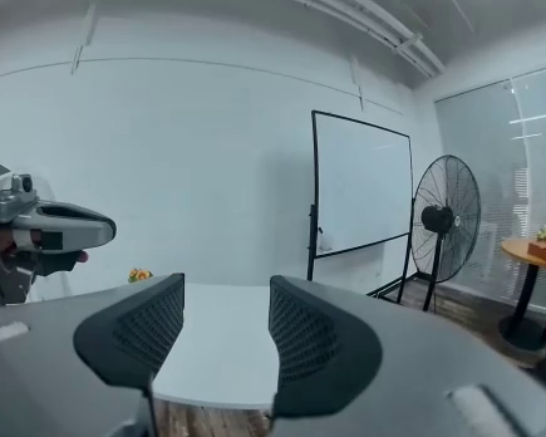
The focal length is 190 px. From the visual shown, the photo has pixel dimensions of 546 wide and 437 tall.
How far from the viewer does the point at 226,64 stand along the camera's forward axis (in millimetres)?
1042

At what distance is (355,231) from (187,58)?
1.664m

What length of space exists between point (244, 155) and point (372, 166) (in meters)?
0.917

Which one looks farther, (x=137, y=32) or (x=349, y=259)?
(x=349, y=259)

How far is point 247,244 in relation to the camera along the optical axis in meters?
1.281

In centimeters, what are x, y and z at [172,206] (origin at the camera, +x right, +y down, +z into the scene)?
(-60.1, -5.9, 103.6)

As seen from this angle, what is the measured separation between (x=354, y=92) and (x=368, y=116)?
267 millimetres

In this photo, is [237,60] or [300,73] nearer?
[237,60]

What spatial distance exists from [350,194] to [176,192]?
1108 millimetres

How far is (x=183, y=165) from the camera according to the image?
1029 mm

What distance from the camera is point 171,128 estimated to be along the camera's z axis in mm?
960

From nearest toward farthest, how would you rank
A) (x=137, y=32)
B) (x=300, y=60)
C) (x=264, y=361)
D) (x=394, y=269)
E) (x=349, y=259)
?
(x=264, y=361), (x=137, y=32), (x=300, y=60), (x=349, y=259), (x=394, y=269)

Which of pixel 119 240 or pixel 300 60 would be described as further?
pixel 300 60

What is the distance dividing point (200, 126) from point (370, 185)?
1.238 metres

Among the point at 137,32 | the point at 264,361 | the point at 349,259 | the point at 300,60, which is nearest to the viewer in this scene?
the point at 264,361

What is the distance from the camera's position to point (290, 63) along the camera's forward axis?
4.124 ft

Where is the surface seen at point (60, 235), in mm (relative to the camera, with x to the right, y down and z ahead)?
(-189, 25, 108)

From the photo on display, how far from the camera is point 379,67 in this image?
1752mm

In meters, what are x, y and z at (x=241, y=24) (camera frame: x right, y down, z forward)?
(-0.169, -1.547, 1.039)

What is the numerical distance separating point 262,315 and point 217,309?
180 millimetres

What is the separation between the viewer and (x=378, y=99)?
173.0cm

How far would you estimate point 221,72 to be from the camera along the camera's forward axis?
1.036 meters

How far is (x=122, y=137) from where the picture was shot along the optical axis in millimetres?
836
